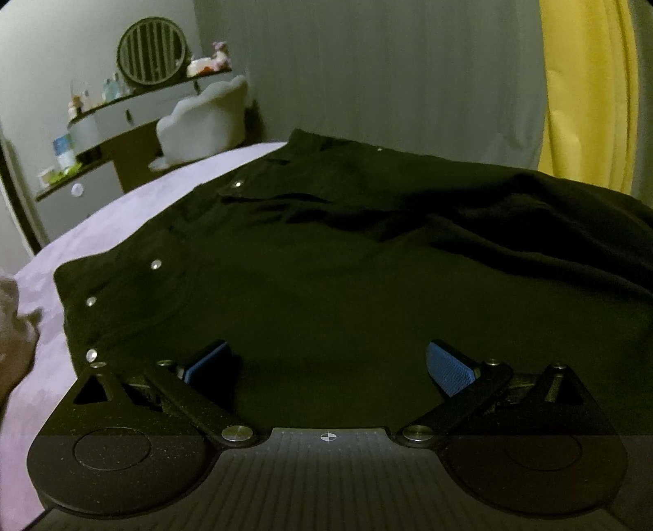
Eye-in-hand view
How far into the scene is pixel (402, 374), counting from the camera?
13cm.
How far into the scene is the white chair near (203, 118), counting from the camera?
123cm.
How far into the scene is the lilac bed sheet near (113, 221), counting from the camera?
39cm.
